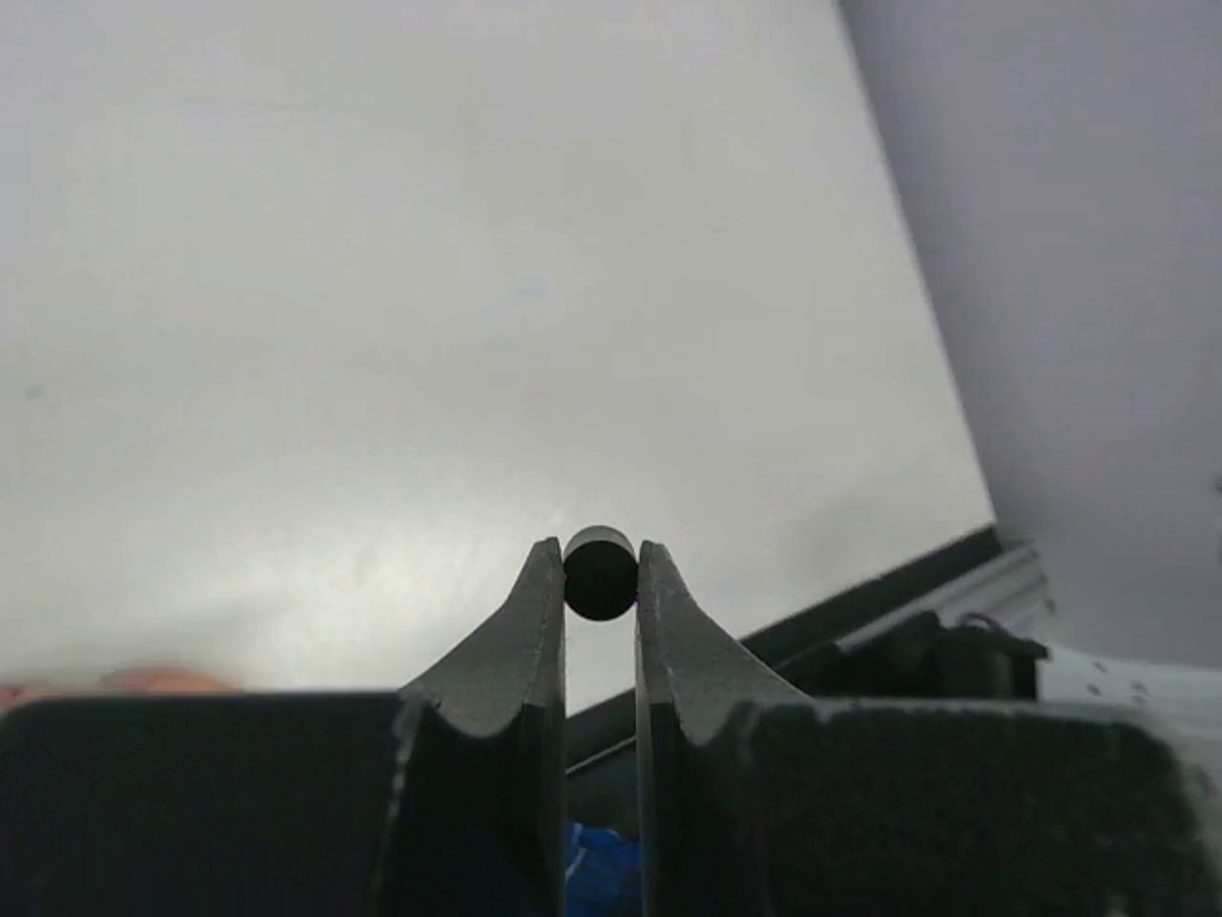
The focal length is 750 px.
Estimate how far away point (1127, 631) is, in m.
0.780
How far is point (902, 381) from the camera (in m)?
0.736
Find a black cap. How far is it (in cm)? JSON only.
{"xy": [596, 570], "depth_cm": 13.5}
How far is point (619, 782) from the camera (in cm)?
50.7
